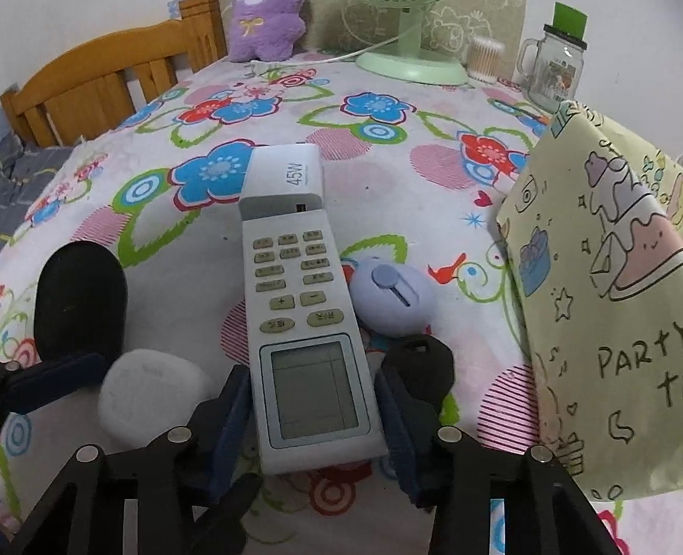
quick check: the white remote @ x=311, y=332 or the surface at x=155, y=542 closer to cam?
It's the surface at x=155, y=542.

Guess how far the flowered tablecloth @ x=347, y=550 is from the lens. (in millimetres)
Roughly 86 millimetres from the viewpoint.

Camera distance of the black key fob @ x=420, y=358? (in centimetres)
About 13.0 centimetres.

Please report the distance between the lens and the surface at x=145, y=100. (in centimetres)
The camera is 59.4 centimetres from the surface at x=145, y=100.

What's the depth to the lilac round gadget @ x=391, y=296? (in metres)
Roughly 0.143 metres.

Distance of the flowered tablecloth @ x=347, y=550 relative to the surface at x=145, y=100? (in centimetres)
My estimate is 88.8 centimetres.

